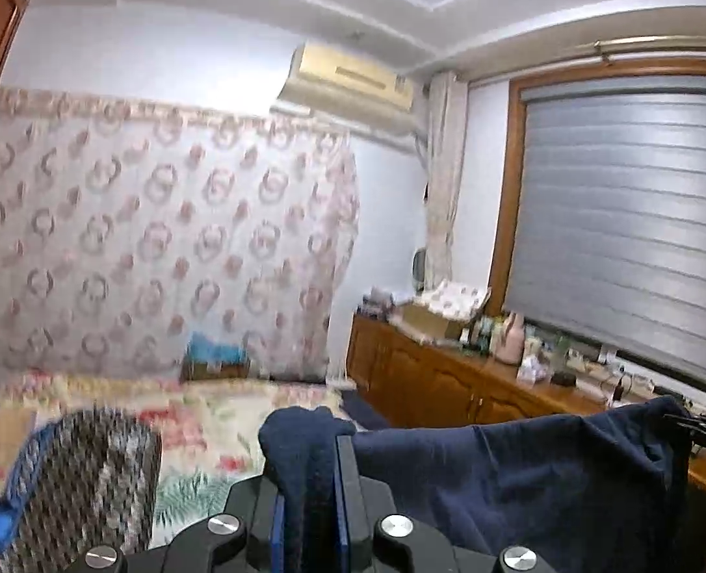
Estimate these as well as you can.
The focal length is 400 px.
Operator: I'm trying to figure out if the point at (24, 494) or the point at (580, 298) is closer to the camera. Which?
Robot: the point at (24, 494)
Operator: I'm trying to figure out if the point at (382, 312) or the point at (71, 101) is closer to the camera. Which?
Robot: the point at (71, 101)
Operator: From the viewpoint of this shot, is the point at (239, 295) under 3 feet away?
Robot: no
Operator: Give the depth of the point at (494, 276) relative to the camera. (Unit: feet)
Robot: about 6.9 feet
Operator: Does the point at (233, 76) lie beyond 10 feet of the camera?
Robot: no
